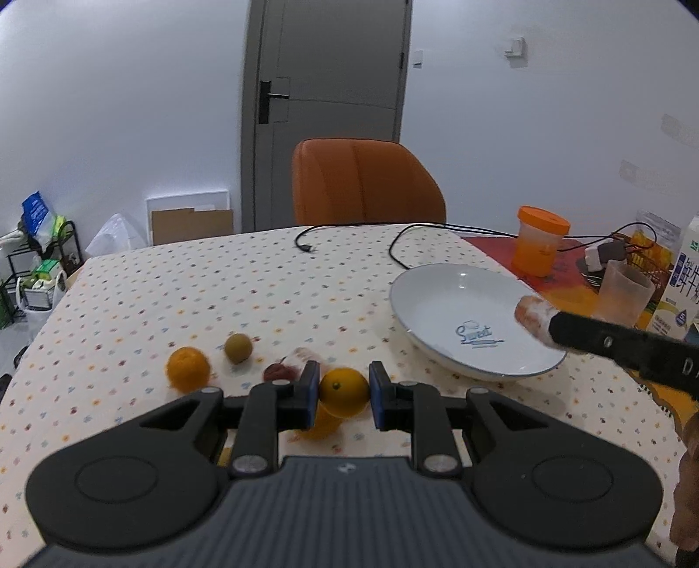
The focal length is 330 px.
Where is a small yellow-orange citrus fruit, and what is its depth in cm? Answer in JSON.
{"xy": [344, 391], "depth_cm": 12.5}
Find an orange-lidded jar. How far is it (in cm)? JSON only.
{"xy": [540, 240], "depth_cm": 48.2}
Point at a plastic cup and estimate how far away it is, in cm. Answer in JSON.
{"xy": [625, 293], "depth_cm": 31.3}
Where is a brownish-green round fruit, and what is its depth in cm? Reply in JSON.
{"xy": [238, 348], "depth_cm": 27.5}
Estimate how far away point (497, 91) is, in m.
0.98
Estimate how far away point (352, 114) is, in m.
1.58
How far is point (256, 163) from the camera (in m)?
1.55
